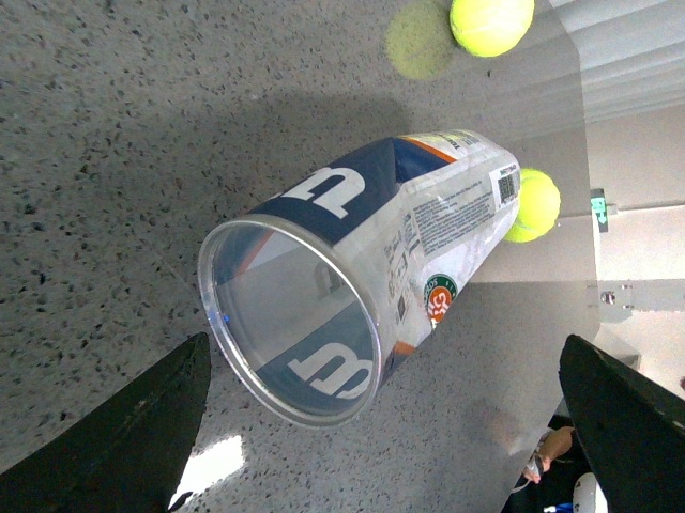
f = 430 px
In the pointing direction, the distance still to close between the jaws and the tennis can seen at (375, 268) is 1.2 in.
